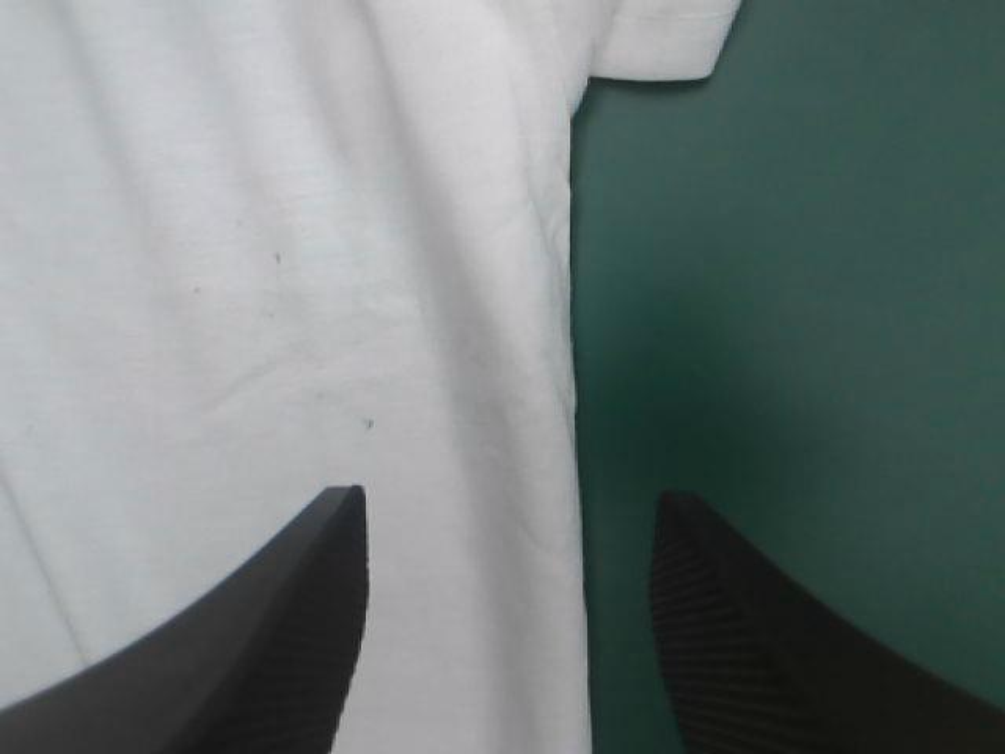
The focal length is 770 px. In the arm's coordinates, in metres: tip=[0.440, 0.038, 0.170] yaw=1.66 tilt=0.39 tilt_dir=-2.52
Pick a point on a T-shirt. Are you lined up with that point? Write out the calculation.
T-shirt: at (285, 212)
Spot straight below the gripper: (565, 463)
Gap right in the image ≈ -0.083 m
Gap up in the image ≈ 0.065 m
Image right, in the arm's axes = (cos(yaw), sin(yaw)) = (cos(1.66), sin(1.66)) = (-0.089, 0.996)
Image up, in the arm's axes = (-sin(yaw), cos(yaw)) = (-0.996, -0.089)
Move = gap right * image right + gap up * image up = -0.083 * (-0.089, 0.996) + 0.065 * (-0.996, -0.089) = (-0.057, -0.088) m
Target = tip + move = (0.440, 0.038) + (-0.057, -0.088) = (0.383, -0.050) m
Distance to move = sqrt((-0.057)^2 + (-0.088)^2) = 0.105 m
Lined up (within 0.02 m)? 0.105 >= 0.02, so no
